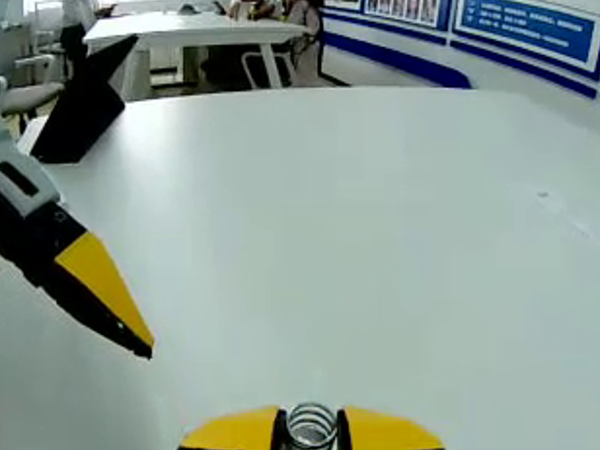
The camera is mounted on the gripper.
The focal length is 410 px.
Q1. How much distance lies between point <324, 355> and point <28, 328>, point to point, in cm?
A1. 18.6

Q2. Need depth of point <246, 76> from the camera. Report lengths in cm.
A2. 235.8

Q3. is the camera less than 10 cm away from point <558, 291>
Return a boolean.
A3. false

